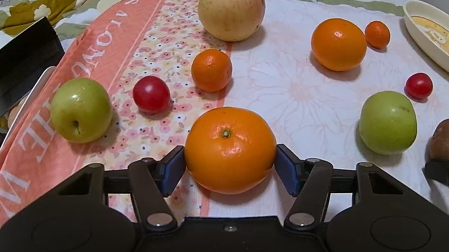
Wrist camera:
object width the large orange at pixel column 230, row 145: 5.4 centimeters
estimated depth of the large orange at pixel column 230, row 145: 13.1 centimeters
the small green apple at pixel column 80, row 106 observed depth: 15.6 centimeters
